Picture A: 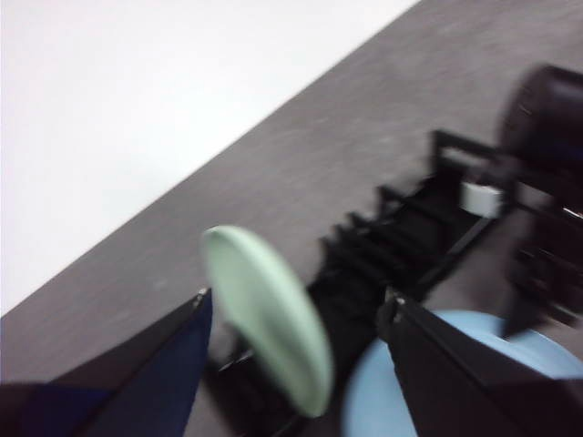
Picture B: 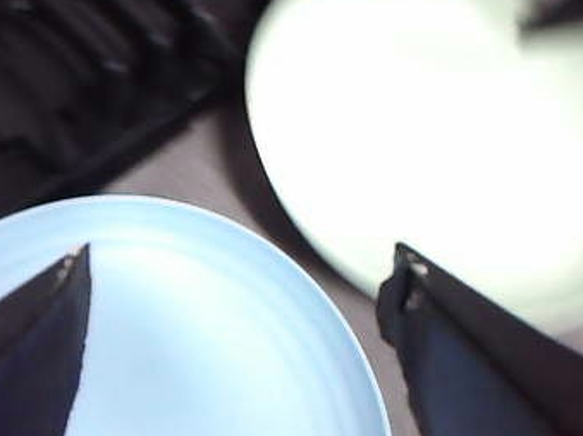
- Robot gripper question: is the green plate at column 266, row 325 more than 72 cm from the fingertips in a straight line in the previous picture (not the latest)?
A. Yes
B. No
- B. No
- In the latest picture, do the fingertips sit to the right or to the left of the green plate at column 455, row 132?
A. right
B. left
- B. left
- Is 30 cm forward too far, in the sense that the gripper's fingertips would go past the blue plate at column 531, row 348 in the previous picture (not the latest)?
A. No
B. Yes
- B. Yes
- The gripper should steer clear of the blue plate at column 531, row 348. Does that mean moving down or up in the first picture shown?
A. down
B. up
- B. up
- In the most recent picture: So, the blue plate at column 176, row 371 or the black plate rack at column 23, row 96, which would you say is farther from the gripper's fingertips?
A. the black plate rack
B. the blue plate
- A. the black plate rack
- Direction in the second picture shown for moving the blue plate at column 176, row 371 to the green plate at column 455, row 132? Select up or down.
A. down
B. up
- B. up
